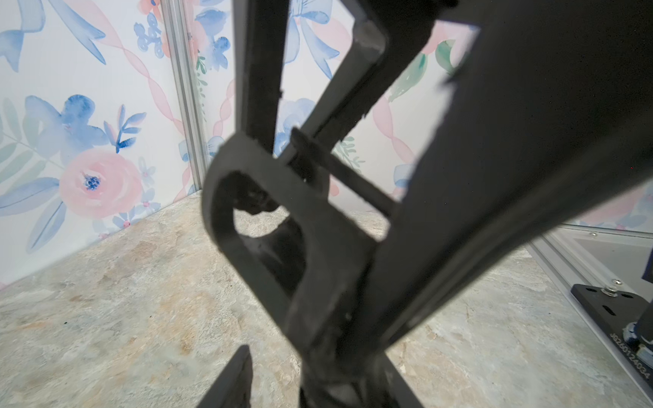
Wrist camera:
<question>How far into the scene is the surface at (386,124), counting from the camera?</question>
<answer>53.0 centimetres</answer>
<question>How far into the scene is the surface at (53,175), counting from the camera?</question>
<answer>38.2 centimetres</answer>
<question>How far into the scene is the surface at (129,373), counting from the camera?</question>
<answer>22.8 centimetres</answer>
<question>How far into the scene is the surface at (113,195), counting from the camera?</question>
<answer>47.5 centimetres</answer>
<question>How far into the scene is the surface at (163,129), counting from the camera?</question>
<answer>57.2 centimetres</answer>
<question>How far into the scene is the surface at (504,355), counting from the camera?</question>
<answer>26.6 centimetres</answer>
